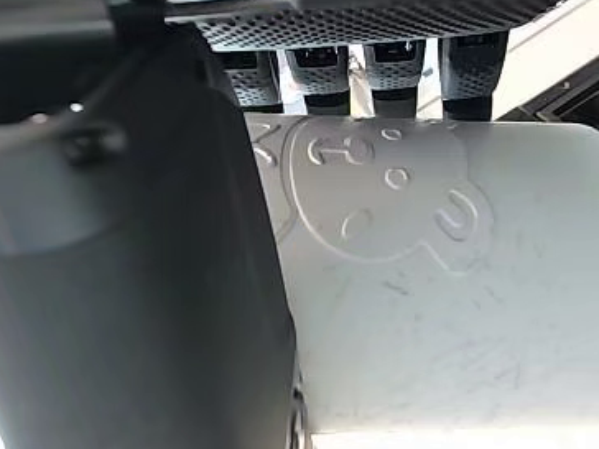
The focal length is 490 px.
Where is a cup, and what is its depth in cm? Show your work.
Position in the image: (494, 265)
Endpoints: (453, 122), (463, 427)
Span in the image = √((463 − 453)² + (427 − 122)²) = 305 px
Physical span ≈ 5.7 cm
Depth = focal length × physical span / span in the image = 490 × 5.7 / 305 = 9.2 cm
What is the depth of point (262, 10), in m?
0.063
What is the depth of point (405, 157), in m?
0.093
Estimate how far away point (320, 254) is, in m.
0.083
